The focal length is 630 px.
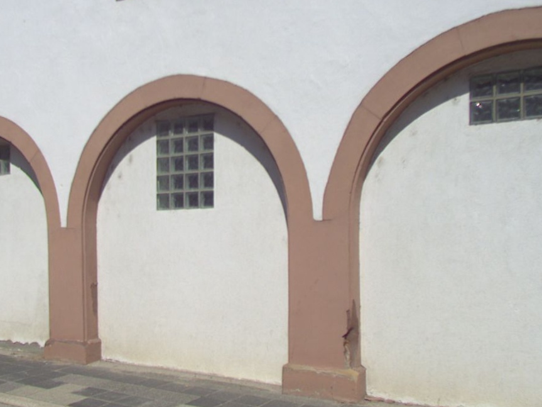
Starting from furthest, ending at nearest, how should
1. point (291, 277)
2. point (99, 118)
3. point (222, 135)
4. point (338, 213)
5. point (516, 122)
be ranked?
point (99, 118), point (222, 135), point (291, 277), point (338, 213), point (516, 122)

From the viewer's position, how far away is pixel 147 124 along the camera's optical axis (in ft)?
23.9

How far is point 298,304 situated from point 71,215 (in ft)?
10.3

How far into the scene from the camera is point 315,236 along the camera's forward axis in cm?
605

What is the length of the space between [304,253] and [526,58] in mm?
2435

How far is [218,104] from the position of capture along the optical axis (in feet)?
22.4

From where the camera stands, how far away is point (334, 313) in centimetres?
592

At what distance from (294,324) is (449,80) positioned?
2.61 meters

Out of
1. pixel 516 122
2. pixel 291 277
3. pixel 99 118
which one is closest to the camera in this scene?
pixel 516 122

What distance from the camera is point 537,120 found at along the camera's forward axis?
547 centimetres

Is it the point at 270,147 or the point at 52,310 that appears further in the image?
the point at 52,310

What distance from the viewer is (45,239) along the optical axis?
7967 mm

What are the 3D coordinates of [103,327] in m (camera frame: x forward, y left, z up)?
(7.44, 2.05, -1.48)

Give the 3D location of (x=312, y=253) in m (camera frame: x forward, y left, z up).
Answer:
(6.08, -0.38, -0.47)

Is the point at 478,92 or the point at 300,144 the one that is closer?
the point at 478,92

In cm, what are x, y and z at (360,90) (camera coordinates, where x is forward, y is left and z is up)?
(595, -80, 99)

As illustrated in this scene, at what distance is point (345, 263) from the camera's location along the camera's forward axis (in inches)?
233

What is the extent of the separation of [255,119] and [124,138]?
1.85 meters

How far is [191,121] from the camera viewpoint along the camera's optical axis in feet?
23.3

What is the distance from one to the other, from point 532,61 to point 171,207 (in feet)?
12.5

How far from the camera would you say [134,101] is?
7.07 metres

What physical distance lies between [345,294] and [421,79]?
1.94 m
